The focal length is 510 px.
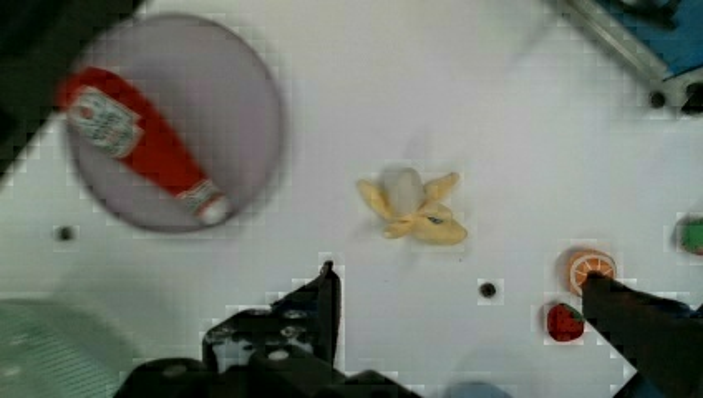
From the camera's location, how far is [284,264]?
572mm

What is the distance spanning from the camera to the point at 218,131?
1.784 feet

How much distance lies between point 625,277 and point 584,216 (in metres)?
0.082

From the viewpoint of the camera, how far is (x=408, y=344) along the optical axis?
565mm

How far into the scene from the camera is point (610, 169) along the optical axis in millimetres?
581

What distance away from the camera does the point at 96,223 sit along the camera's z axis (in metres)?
0.553

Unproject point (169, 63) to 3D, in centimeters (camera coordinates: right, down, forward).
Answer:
(-19.9, -13.6, 53.9)

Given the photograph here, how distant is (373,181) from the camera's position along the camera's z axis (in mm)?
571

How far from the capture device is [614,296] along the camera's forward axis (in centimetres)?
15.2

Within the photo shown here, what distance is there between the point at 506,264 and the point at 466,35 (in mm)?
264

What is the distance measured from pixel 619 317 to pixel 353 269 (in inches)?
16.86

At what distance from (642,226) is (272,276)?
0.418 meters

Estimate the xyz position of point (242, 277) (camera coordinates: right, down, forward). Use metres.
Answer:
(-0.129, 0.094, 0.569)

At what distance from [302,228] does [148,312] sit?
188 mm

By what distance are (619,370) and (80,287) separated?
1.953 ft

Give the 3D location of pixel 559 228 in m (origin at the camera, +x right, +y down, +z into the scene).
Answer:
(0.225, 0.039, 0.575)

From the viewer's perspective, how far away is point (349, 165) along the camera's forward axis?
1.893ft

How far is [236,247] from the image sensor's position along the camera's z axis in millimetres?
570
